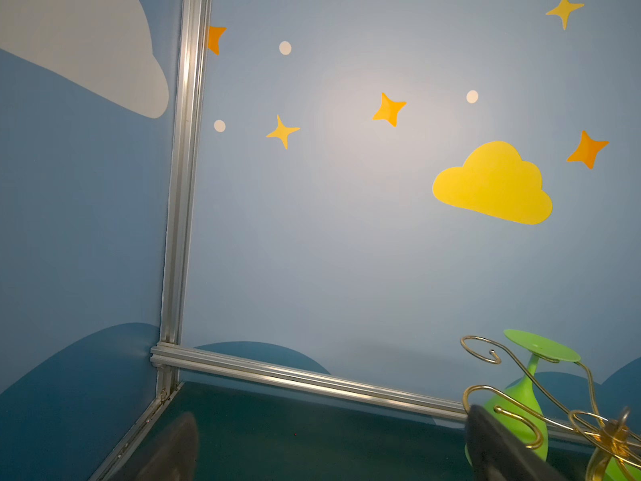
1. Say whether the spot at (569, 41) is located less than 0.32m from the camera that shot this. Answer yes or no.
no
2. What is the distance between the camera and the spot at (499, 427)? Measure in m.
Around 0.07m.
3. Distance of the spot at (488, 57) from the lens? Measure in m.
0.50m or so.
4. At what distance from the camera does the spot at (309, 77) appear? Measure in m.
Looks like 0.51m.
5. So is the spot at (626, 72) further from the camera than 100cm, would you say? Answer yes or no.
no
